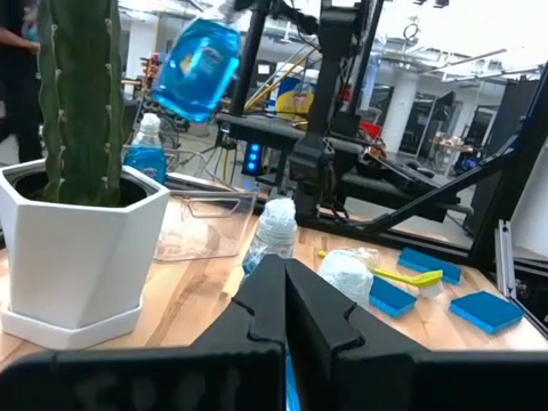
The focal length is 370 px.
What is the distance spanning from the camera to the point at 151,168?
0.608m

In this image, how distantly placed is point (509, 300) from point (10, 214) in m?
0.760

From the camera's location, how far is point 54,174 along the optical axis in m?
0.305

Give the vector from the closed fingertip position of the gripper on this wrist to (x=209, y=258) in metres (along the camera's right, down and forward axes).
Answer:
(-0.086, 0.047, 0.356)

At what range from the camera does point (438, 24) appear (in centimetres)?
408.5

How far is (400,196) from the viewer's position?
876 mm

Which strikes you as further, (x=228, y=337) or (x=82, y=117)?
(x=82, y=117)

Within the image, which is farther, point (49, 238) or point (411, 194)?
point (411, 194)

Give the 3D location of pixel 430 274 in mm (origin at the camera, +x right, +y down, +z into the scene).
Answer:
(259, 115, 624)

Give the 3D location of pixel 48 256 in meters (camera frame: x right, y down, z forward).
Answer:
(-0.186, 0.042, 0.292)

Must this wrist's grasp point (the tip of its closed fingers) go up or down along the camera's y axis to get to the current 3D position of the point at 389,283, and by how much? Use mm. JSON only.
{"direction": "down", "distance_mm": 103}

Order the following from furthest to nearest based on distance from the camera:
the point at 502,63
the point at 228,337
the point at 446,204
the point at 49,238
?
the point at 502,63
the point at 446,204
the point at 49,238
the point at 228,337

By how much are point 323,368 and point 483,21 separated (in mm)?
4882

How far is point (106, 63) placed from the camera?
290 mm

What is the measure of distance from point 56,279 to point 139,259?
7.2 centimetres

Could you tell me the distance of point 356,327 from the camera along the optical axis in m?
0.067

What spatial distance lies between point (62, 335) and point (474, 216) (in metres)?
0.798

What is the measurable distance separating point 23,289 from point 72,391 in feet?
1.104

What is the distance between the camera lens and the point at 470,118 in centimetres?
405.2

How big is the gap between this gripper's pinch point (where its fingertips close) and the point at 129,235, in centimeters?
24.7

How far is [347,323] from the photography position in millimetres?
67

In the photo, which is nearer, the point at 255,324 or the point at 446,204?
the point at 255,324

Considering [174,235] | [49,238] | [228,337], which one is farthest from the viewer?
[174,235]

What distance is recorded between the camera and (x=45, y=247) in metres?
0.287

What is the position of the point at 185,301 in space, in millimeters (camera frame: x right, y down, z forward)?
(-93, 101, 380)

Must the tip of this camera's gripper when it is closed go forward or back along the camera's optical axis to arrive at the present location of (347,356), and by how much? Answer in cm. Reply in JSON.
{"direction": "back", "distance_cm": 5.2}

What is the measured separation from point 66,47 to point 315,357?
12.02 inches
